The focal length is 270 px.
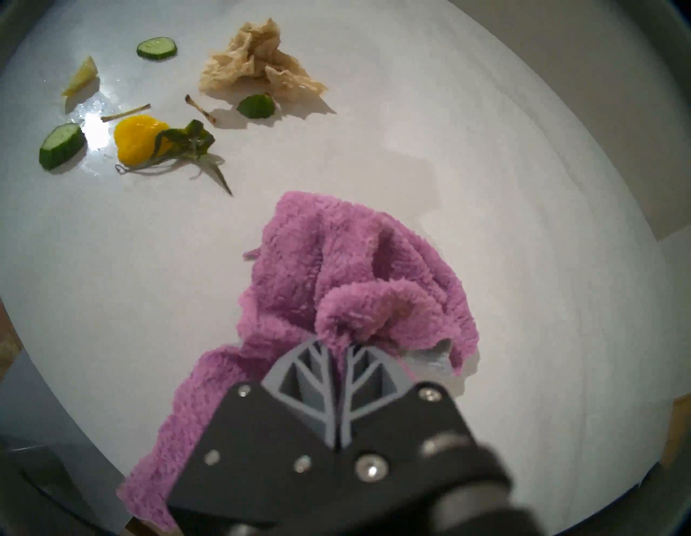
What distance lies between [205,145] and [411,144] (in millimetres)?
145

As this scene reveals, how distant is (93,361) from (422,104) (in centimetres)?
28.8

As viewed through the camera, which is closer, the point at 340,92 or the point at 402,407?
the point at 402,407

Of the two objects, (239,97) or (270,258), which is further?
(239,97)

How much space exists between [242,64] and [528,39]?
84.3cm

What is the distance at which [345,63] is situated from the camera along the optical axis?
210 mm

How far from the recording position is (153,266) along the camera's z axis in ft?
0.345

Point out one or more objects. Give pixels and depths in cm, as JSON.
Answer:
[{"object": "cloth", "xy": [336, 269], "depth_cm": 10.3}]

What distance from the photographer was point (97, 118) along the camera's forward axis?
11.7 centimetres

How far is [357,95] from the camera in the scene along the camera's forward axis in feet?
0.645

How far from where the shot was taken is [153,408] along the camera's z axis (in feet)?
0.285

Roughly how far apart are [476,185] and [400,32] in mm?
233

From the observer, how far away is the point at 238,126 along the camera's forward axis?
14.6 centimetres

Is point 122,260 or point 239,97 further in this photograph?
point 239,97

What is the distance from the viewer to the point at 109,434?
0.077 m

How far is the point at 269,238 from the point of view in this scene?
0.360ft

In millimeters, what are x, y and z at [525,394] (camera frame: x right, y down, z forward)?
(118, 84, 150)

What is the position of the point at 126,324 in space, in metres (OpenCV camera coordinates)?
(-0.086, 0.024, 0.094)
